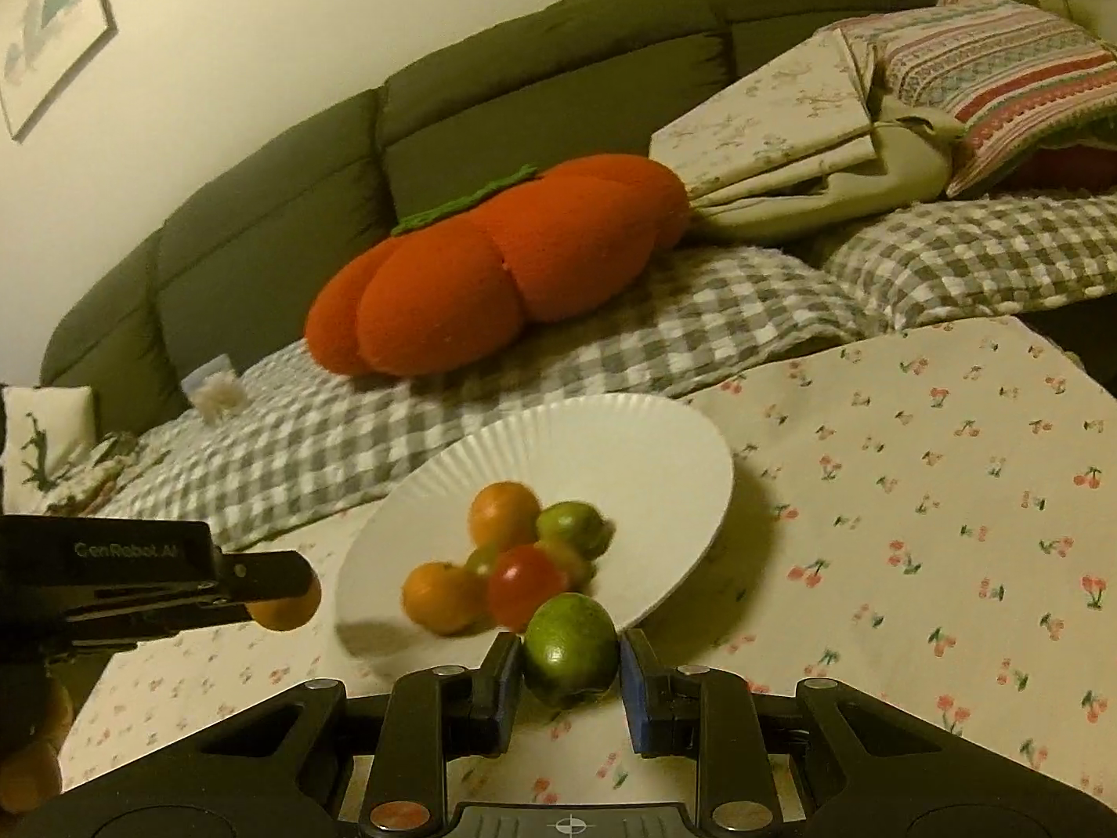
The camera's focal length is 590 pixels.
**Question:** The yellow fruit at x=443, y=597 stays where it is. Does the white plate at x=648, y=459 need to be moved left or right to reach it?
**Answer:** left

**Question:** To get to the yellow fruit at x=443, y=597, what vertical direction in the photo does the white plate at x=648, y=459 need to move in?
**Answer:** down

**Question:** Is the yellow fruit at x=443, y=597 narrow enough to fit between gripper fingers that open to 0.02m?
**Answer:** no

